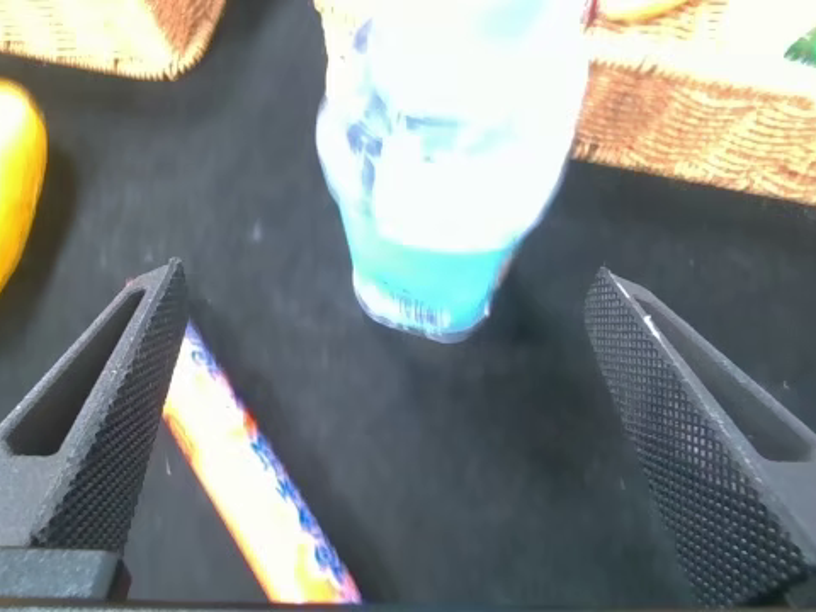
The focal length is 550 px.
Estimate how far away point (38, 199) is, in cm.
26.6
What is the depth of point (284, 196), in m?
0.261
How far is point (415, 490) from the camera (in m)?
0.216
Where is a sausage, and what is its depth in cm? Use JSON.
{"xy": [250, 493], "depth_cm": 20.3}
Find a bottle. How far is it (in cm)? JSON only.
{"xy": [451, 153], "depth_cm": 11.4}
